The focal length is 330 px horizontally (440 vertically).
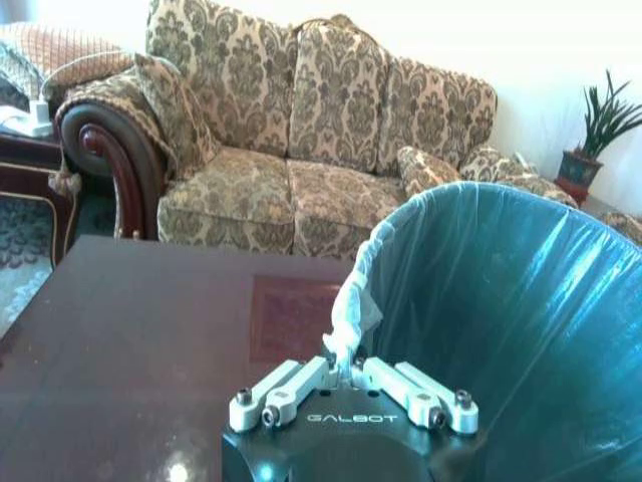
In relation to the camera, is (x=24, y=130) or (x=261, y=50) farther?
(x=261, y=50)

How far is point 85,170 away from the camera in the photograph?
3.932 feet

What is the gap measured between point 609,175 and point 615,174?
0.058m

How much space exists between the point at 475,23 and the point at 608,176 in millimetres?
1687

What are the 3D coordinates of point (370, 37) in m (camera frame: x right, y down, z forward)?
(0.282, -0.947, 1.997)

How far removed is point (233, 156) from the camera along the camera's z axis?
64.40 inches

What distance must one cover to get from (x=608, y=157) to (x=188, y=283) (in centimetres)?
337.2

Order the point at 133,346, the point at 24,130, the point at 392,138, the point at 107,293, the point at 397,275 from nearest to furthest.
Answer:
the point at 397,275 → the point at 133,346 → the point at 107,293 → the point at 24,130 → the point at 392,138

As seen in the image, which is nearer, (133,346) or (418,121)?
(133,346)

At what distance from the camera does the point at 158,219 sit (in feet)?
4.133

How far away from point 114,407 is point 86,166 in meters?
0.931

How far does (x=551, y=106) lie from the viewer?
2.452 meters

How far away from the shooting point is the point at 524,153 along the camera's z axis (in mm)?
2542

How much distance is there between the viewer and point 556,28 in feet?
7.395

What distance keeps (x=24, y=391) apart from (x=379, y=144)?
1.751m

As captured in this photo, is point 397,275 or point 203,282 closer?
point 397,275

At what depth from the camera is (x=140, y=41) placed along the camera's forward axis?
6.038 feet

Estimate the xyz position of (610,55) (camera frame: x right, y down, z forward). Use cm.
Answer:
(211.0, -103.8, 239.4)

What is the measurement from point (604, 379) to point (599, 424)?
0.026 metres

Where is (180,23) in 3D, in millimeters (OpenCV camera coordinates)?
(-709, -809, 1593)

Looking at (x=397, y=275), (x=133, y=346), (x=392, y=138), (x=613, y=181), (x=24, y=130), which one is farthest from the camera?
(x=613, y=181)

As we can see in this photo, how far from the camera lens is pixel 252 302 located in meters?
0.813

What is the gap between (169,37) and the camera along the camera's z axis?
1.591 m
